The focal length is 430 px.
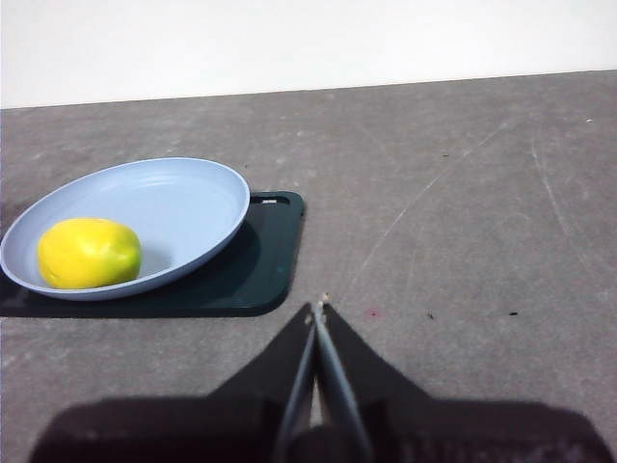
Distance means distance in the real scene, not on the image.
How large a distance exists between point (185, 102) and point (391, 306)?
56.0 cm

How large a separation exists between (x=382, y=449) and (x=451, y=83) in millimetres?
712

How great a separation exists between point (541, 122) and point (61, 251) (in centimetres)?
52.2

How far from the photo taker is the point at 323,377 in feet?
0.363

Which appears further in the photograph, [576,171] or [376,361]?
[576,171]

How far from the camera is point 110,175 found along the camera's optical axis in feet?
1.403

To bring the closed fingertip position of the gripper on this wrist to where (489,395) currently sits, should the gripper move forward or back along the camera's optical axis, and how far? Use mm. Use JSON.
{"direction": "forward", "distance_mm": 112}

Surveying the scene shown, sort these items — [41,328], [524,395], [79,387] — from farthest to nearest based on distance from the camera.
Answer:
[41,328] → [79,387] → [524,395]

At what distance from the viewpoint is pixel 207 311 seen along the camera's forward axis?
0.299 metres

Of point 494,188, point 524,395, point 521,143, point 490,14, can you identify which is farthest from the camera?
point 490,14

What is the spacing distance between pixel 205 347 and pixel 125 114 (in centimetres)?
53.1

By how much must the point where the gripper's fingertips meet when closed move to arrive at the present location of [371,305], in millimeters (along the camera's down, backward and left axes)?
(22, -175, -37)

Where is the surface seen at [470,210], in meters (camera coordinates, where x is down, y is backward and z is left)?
(-0.017, -0.383, -0.136)

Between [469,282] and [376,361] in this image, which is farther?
[469,282]

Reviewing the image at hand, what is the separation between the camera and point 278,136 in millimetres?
562

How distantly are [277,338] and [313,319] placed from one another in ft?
0.045

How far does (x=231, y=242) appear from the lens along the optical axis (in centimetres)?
36.4

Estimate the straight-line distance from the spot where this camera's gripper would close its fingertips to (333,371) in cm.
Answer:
2.6

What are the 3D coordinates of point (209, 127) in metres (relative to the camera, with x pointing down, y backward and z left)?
(-0.142, -0.605, 0.148)

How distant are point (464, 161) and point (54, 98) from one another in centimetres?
68.4

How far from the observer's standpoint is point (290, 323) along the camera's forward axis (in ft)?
0.370

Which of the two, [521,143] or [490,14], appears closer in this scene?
[521,143]

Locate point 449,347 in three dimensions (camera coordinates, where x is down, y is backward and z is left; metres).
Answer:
(0.071, -0.263, -0.081)

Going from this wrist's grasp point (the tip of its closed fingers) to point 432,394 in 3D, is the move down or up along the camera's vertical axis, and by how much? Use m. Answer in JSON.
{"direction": "down", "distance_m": 0.060}

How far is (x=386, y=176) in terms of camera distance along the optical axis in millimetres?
450

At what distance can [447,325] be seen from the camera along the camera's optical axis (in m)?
0.278

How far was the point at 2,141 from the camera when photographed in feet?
2.043
